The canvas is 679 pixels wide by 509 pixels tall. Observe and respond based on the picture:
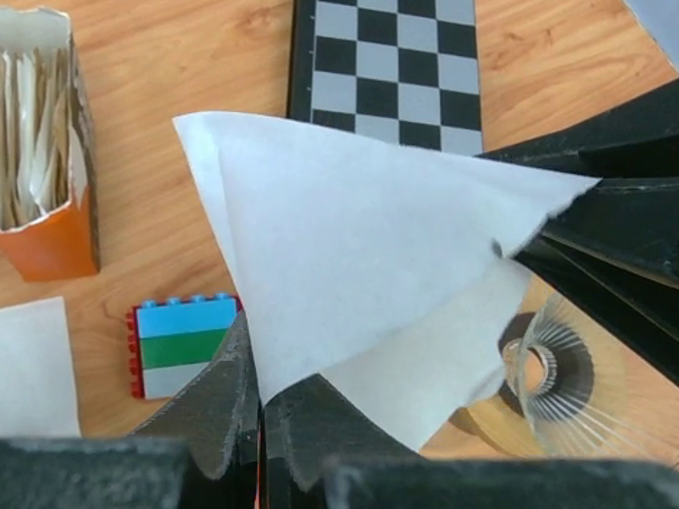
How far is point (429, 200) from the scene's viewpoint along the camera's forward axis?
0.12 m

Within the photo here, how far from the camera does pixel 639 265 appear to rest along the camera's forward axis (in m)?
0.11

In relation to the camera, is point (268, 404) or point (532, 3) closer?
point (268, 404)

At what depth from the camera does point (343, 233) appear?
0.386 ft

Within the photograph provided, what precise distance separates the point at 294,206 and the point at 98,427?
0.36 meters

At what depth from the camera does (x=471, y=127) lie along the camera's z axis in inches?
20.69

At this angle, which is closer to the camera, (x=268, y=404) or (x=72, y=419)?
(x=268, y=404)

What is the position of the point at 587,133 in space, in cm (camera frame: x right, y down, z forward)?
(4.9, -2.5, 13.1)

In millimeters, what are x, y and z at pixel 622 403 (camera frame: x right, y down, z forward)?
(143, 76, 336)

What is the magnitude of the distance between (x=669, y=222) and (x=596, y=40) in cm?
61.0

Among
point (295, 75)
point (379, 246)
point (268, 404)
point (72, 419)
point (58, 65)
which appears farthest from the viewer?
point (295, 75)

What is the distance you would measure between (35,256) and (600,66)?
0.55 m

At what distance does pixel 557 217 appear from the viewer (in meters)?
0.12

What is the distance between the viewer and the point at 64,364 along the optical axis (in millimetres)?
422

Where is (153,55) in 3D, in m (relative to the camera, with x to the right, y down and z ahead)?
(-0.160, -0.171, 0.519)

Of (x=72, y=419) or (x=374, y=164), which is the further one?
(x=72, y=419)

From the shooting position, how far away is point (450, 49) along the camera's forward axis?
1.797 ft

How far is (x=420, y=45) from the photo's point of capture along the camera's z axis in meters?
0.54

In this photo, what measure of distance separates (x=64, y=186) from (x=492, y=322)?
0.929 ft

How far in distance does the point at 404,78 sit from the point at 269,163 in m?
0.43

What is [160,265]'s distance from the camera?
462mm

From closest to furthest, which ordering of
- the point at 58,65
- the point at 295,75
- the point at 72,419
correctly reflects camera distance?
the point at 58,65 → the point at 72,419 → the point at 295,75

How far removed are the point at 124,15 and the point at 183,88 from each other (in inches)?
3.50
